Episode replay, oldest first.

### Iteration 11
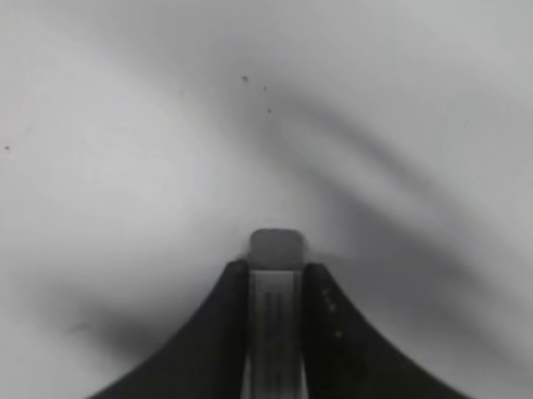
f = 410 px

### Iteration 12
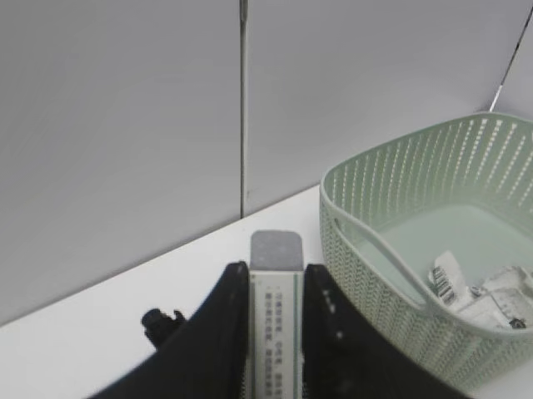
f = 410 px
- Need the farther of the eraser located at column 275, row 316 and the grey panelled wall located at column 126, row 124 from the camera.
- The grey panelled wall
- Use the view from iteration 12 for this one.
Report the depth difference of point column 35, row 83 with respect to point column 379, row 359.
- 5.4 inches
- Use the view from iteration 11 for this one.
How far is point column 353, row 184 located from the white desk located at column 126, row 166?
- 2.6 inches
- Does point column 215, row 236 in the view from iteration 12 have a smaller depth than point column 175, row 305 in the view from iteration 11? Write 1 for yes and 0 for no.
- 0
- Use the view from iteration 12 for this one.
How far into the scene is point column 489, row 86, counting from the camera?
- 21.0 inches
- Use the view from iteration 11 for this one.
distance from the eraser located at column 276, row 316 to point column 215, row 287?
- 0.8 inches
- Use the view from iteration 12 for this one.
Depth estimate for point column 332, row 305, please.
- 3.6 inches
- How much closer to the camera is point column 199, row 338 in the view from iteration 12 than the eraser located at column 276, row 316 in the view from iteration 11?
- 1.2 inches
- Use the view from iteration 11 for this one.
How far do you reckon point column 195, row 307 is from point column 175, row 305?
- 0.2 inches
